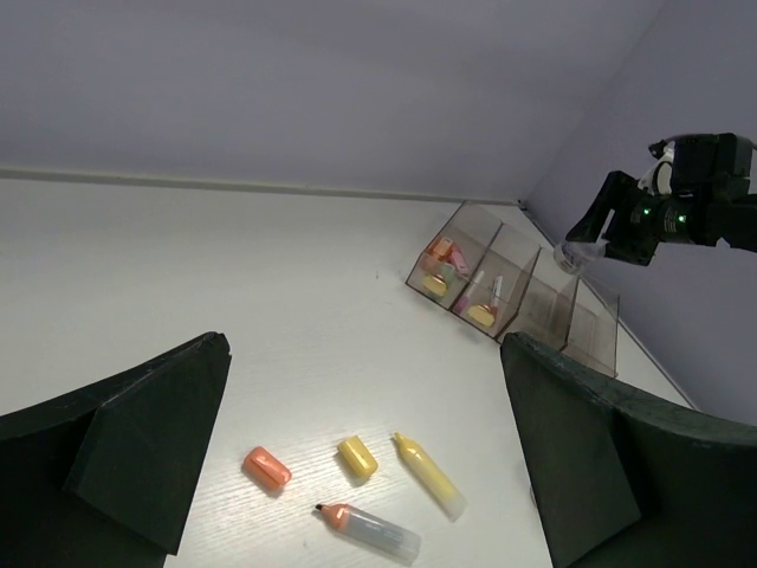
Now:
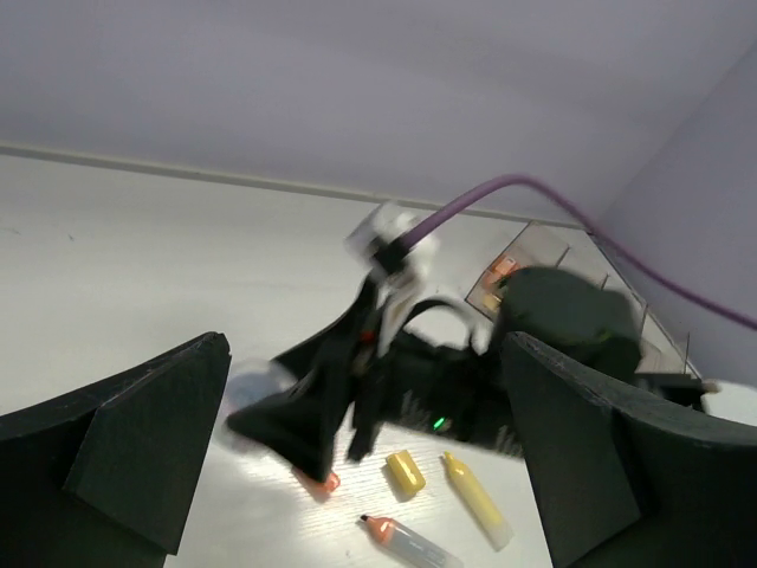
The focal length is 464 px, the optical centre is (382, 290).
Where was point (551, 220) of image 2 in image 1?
[485, 199]
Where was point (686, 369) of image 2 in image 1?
[618, 327]
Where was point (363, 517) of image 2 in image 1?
[318, 507]
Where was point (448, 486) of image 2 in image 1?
[401, 466]
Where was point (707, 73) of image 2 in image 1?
[614, 49]
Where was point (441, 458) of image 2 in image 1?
[392, 439]
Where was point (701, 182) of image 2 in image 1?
[618, 152]
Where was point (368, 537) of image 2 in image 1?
[325, 526]
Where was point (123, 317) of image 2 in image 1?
[46, 335]
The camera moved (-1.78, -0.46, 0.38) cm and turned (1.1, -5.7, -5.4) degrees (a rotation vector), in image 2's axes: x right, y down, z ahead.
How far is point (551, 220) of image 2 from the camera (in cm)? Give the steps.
Same point in image 1: (485, 199)
Lens distortion: small
With the camera's turn undone = (485, 199) rotated by (-1.1, 5.7, 5.4) degrees = (542, 218)
Disparity in x = 542 - 551 = -9 px, too small to triangulate
Depth ≈ 98.5 cm
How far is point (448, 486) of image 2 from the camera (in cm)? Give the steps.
Same point in image 1: (401, 466)
Lens distortion: small
With the camera's turn undone = (401, 466) rotated by (-1.1, 5.7, 5.4) degrees = (430, 481)
Disparity in x = 430 - 448 = -18 px
Pixels from centre = 430 - 382 = 48 px
Depth = (focal length * move right - pixels from centre * move ahead) / disparity = (464 * (-1.78) - 48 * 0.38) / (-18) = (-825.92 - 18.24) / (-18) = -844.16 / (-18) = 46.9 cm
